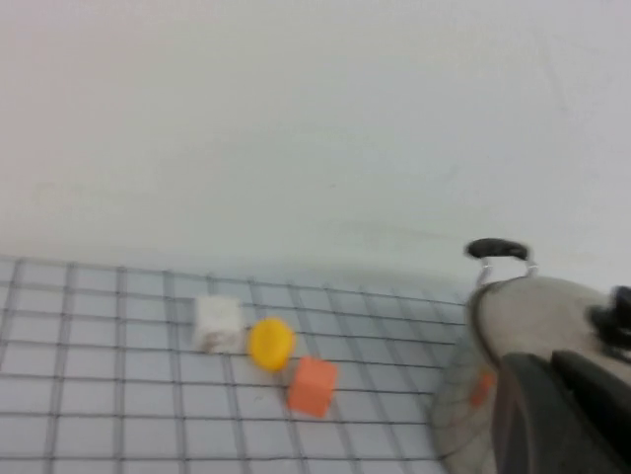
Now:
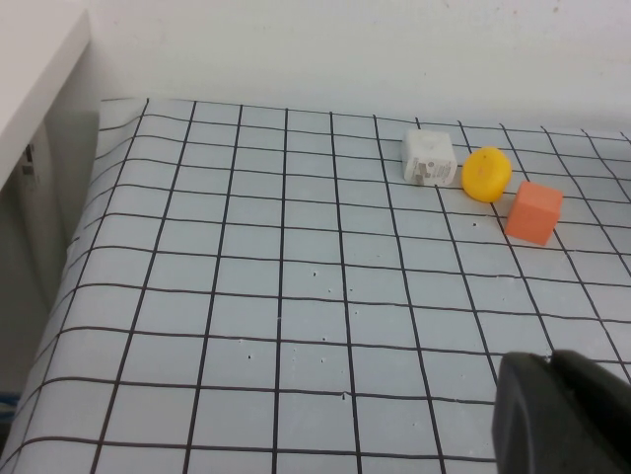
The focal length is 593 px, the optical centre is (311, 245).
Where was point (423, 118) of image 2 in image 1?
[218, 275]
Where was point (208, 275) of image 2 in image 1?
out of view
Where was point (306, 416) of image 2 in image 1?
out of view
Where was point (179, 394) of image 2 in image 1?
out of view
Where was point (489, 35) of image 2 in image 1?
[279, 204]
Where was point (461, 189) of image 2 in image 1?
[250, 355]
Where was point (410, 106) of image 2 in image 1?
[206, 261]
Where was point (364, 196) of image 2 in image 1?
[150, 368]
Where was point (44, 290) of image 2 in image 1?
out of view
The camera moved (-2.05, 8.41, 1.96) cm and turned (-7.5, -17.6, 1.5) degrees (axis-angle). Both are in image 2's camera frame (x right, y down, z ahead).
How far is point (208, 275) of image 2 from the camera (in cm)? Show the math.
Same point in image 1: out of view, so can't triangulate
Depth ≈ 43.8 cm
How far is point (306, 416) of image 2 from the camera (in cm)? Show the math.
Same point in image 1: out of view, so can't triangulate
Depth ≈ 35.8 cm
